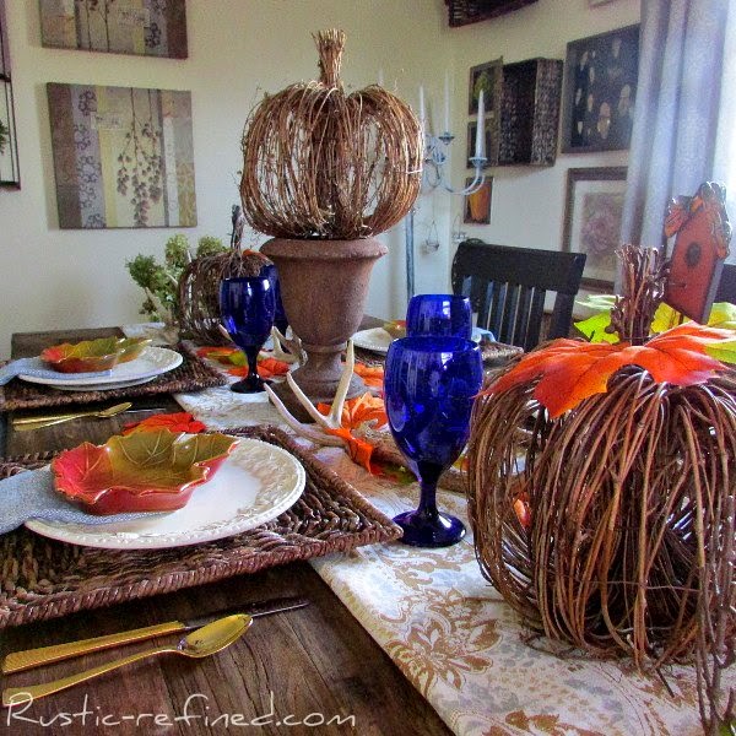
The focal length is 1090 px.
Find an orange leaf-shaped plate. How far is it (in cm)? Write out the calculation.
Pixel: (140, 471)
Endpoints: (54, 483), (231, 449)
Span in pixels = √((231 − 54)² + (483 − 449)²) = 180 px
Physical span ≈ 17.7 cm
Depth = focal length × physical span ÷ span in pixels = 1090 × 17.7 ÷ 180 = 107.2 cm
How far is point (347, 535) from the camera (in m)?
0.99
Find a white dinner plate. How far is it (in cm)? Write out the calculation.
Pixel: (207, 506)
Endpoints: (28, 528), (303, 474)
Span in pixels = √((303 − 28)² + (528 − 474)²) = 280 px
Physical span ≈ 26.3 cm
Depth = focal length × physical span ÷ span in pixels = 1090 × 26.3 ÷ 280 = 102.4 cm
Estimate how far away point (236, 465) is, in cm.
111.8
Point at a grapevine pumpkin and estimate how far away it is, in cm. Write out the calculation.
Pixel: (616, 488)
Endpoints: (623, 249), (708, 731)
Span in pixels = √((708 − 623)² + (731 − 249)²) = 489 px
Physical span ≈ 36.2 cm
Depth = focal length × physical span ÷ span in pixels = 1090 × 36.2 ÷ 489 = 80.7 cm
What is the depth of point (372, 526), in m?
1.00
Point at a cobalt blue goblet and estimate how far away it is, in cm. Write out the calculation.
Pixel: (431, 422)
Endpoints: (428, 545), (433, 336)
Span in pixels = √((433 − 428)² + (545 − 336)²) = 209 px
Physical span ≈ 19.2 cm
Depth = focal length × physical span ÷ span in pixels = 1090 × 19.2 ÷ 209 = 100.1 cm
